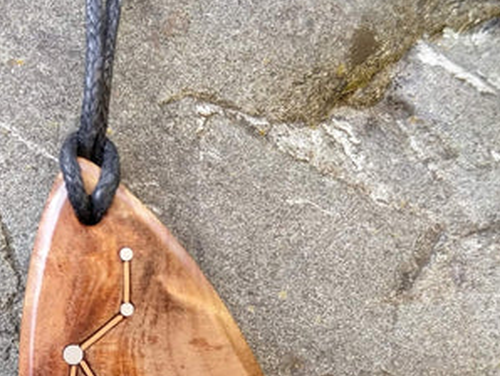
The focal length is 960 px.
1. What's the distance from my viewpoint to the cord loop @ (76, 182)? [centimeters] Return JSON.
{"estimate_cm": 10.4}
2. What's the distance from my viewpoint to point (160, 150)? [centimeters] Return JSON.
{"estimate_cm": 11.5}
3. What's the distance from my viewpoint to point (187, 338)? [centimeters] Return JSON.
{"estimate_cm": 10.7}
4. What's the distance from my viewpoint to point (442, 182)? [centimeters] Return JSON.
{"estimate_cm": 11.4}
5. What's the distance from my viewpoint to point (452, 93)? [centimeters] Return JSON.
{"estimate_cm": 11.4}
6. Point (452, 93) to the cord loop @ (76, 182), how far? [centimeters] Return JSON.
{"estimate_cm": 4.7}
